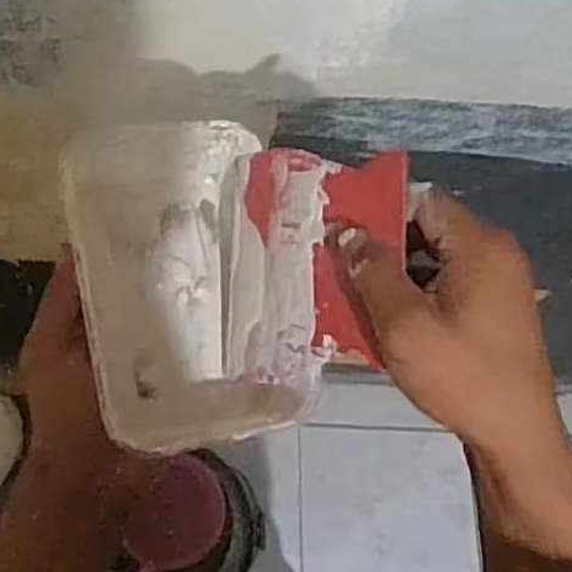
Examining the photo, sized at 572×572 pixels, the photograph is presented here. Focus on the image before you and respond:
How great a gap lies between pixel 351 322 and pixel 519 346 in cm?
7.9

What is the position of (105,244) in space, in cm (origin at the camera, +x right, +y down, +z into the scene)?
(-10.3, -2.4, 45.2)

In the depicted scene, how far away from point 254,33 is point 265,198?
0.17m

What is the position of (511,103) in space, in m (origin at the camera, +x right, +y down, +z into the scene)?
(0.173, -0.145, 0.661)

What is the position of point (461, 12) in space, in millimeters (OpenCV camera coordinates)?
(116, -184, 555)

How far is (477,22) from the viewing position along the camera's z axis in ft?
1.85

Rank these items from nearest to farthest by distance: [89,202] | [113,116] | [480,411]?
[480,411] < [89,202] < [113,116]

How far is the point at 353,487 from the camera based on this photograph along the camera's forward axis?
1.40 m

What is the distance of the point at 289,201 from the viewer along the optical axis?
17.23 inches

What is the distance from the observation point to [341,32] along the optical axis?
1.872 ft

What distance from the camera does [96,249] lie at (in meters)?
0.45

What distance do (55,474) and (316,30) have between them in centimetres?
34.0

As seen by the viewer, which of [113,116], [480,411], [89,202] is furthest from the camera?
[113,116]

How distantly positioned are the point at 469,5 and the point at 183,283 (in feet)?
0.89

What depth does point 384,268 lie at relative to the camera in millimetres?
386

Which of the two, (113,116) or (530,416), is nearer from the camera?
(530,416)

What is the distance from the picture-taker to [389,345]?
0.37m

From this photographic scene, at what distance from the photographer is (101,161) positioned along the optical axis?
45.0 centimetres

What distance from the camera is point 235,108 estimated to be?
647mm

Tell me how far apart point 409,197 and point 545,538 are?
0.16 meters

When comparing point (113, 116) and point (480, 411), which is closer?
point (480, 411)

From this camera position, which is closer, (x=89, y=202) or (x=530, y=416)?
(x=530, y=416)

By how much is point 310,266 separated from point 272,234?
0.03 m
